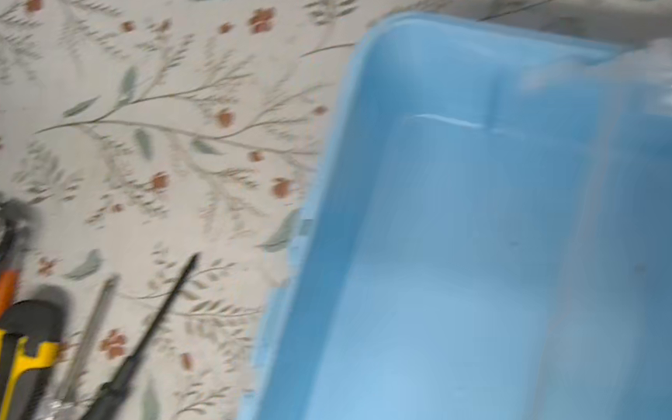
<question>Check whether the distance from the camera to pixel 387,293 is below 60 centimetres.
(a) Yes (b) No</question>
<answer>(a) Yes</answer>
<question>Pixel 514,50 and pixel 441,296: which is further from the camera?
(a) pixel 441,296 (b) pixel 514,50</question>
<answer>(a) pixel 441,296</answer>
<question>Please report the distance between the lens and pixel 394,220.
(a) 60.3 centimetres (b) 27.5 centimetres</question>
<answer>(b) 27.5 centimetres</answer>
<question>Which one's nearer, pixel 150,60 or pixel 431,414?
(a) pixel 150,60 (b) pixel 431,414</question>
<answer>(b) pixel 431,414</answer>
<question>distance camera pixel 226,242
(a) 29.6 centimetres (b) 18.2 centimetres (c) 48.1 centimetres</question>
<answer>(a) 29.6 centimetres</answer>
